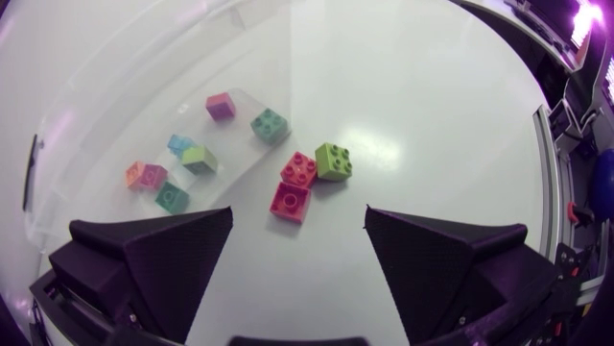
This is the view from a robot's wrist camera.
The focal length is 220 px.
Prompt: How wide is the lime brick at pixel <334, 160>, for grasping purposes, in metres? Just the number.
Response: 0.035

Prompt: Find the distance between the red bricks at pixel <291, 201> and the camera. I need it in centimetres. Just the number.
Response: 21.3

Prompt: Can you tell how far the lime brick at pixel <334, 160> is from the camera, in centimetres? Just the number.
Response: 20.7

